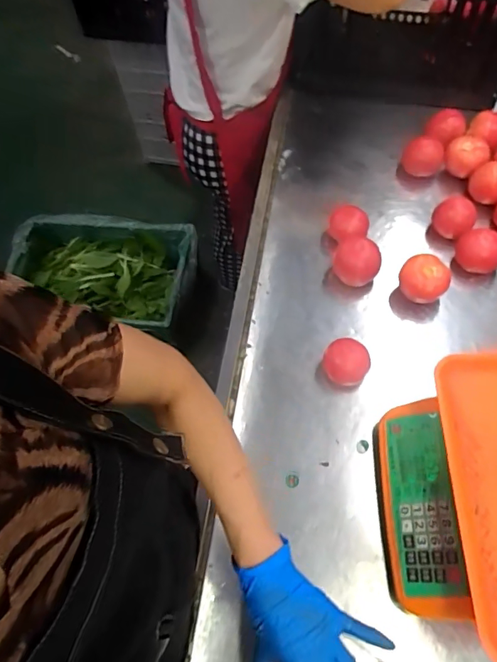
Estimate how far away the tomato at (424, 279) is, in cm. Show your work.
Edge pixels: (398, 279), (451, 279)
Real span ≈ 7.8 cm
Span in the image = 451 - 398 = 53 px
Focal length ≈ 470 px
Depth = focal length · real span / span in the image = 470 · 7.8 / 53 = 69.2 cm
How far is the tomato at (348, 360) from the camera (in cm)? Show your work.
Edge pixels: (345, 337), (345, 388)
Real span ≈ 7.0 cm
Span in the image = 388 - 337 = 51 px
Depth = focal length · real span / span in the image = 470 · 7.0 / 51 = 64.5 cm
